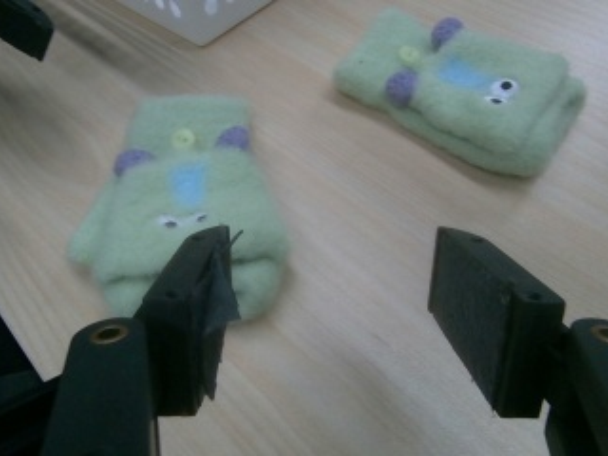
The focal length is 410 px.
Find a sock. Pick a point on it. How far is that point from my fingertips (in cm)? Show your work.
Where the fingertips would meet: at (326, 259), depth: about 11.2 cm
Sock: at (483, 94), depth: about 18.5 cm
Ahead = object depth - fingertip depth = 18.5 - 11.2 = 7.3 cm
Right of the fingertips: about 7.7 cm
Down from the fingertips: about -6.9 cm
Distance = sqrt(ahead^2 + right^2 + down^2) = sqrt(7.3^2 + 7.7^2 + (-6.9)^2) = 12.7 cm
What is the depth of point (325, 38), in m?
0.243
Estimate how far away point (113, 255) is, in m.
0.143
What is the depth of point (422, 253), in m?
0.170
